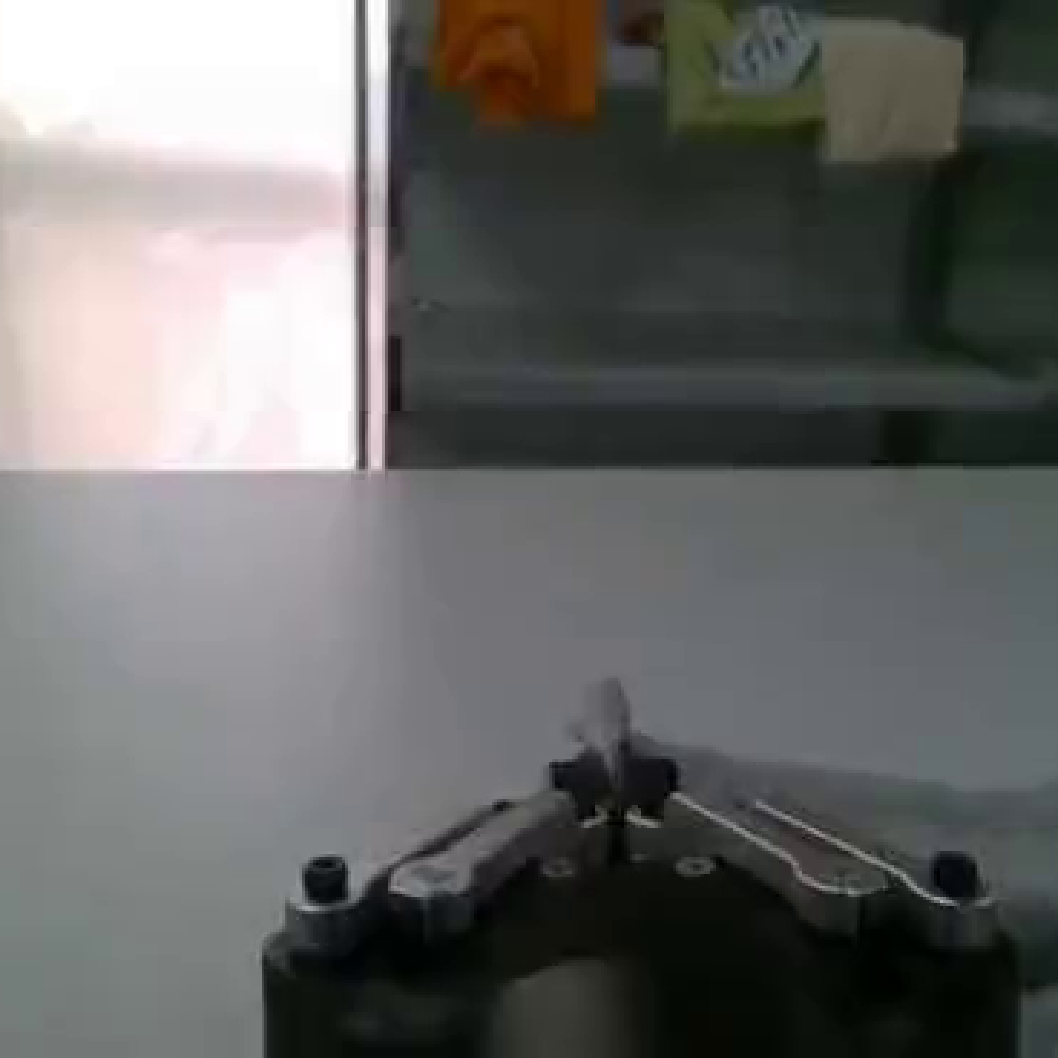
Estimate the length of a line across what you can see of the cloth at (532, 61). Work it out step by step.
Actual span: about 17.7 cm
Edge pixels: (435, 61), (599, 61)
Span in the image = 599 - 435 = 164 px
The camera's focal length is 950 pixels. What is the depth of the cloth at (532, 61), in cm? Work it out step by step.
Depth = focal length * actual span / span in the image = 950 * 17.7 / 164 = 102.5 cm
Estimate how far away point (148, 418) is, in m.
1.633
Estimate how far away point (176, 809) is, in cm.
28.8
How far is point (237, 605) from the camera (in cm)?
41.4
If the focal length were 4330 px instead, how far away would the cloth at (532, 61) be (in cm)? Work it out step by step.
Depth = focal length * actual span / span in the image = 4330 * 17.7 / 164 = 467.3 cm
